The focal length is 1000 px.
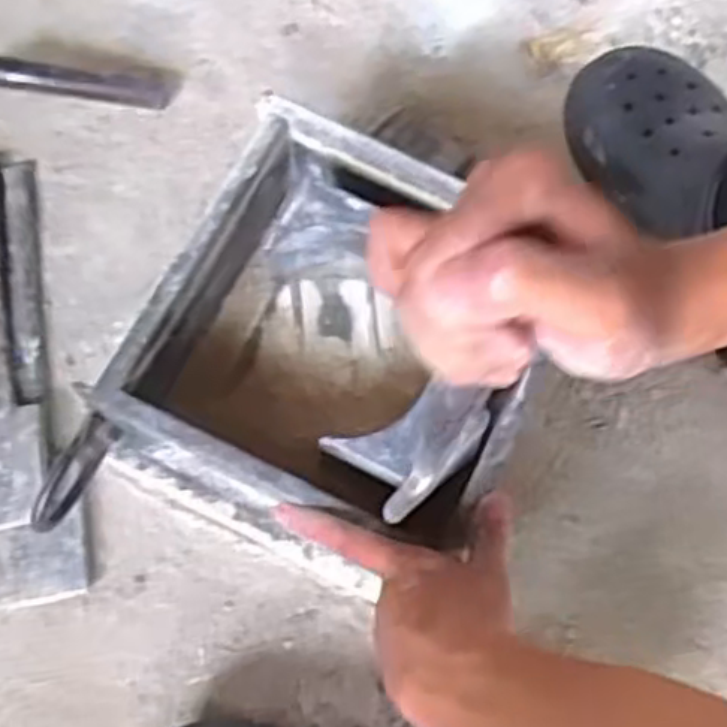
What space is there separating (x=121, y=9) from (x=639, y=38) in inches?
16.54

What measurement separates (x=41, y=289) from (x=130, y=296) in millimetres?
64

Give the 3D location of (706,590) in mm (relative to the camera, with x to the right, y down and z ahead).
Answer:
(235, 155, 665)

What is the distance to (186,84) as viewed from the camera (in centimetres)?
79.4

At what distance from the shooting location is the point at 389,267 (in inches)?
14.49

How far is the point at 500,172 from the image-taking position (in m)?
0.31

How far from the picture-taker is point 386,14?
817 millimetres

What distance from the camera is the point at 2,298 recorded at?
73.5 centimetres

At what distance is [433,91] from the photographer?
0.80m

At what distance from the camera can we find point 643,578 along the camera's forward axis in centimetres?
67.2

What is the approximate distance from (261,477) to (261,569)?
139 mm

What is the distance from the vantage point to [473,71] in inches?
31.62

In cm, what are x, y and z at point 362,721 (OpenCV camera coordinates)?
(0.1, 23.5, 65.7)

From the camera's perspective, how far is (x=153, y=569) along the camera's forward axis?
68.5cm

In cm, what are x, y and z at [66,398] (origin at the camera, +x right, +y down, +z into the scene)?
(-20.7, 2.5, 73.1)

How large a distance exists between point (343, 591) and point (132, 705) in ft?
0.49
